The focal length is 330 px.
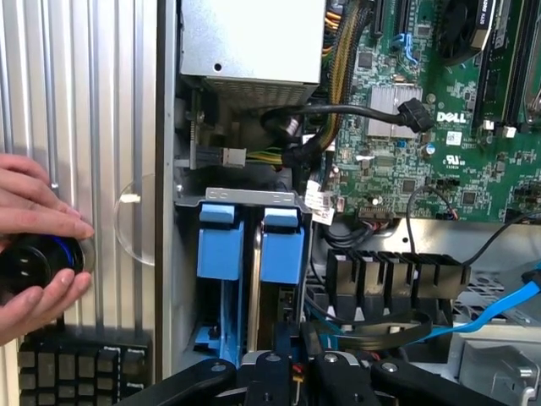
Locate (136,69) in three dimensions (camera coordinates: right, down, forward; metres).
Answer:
(-0.125, -0.128, 0.309)

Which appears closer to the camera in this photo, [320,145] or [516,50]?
[320,145]

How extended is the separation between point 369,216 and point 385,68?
0.13m

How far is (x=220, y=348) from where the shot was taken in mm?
202

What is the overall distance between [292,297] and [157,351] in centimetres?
7.5

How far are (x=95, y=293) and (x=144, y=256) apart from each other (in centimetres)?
6.7

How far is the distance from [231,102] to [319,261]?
7.00 inches

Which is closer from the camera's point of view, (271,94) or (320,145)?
(271,94)

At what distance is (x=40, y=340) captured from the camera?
1.071 ft

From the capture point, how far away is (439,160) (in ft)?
0.99

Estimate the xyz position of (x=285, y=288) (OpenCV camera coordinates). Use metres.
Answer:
(0.008, 0.044, 0.180)

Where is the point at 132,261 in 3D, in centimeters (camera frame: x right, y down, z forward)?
(-14.1, 5.6, 33.9)

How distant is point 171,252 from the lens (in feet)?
0.51

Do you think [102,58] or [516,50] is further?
[102,58]

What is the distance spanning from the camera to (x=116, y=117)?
1.036ft

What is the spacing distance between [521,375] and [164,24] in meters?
0.26

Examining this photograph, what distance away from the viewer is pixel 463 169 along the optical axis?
0.30m

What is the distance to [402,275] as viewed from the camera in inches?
9.48

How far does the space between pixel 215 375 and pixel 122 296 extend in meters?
0.29

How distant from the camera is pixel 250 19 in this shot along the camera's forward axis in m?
0.14

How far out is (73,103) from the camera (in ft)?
1.03

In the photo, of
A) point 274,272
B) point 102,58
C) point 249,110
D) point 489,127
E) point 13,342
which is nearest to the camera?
point 274,272

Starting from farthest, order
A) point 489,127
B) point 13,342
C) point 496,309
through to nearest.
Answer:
point 13,342, point 489,127, point 496,309
